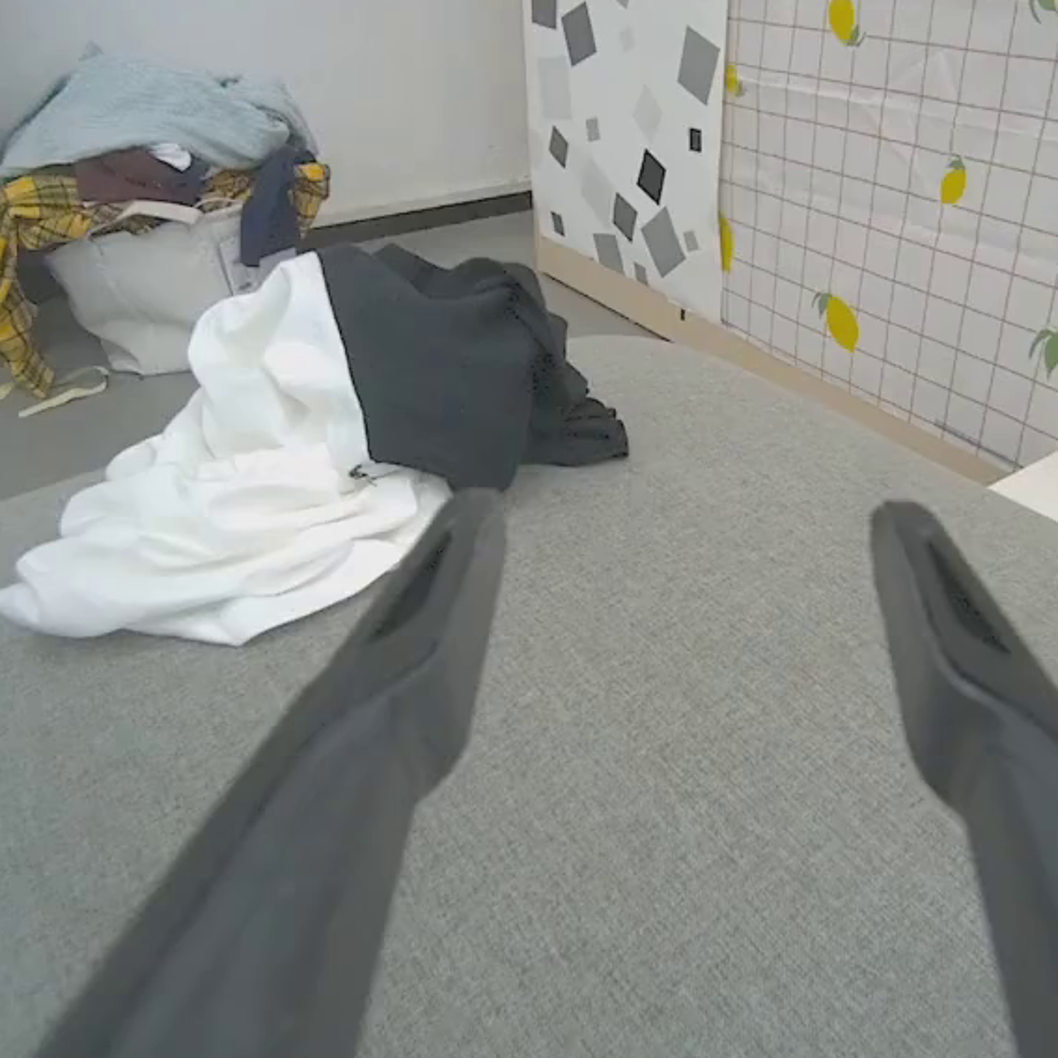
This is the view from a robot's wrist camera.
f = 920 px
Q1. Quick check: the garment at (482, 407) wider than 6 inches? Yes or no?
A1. no

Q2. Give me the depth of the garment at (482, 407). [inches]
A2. I'd estimate 15.6 inches.

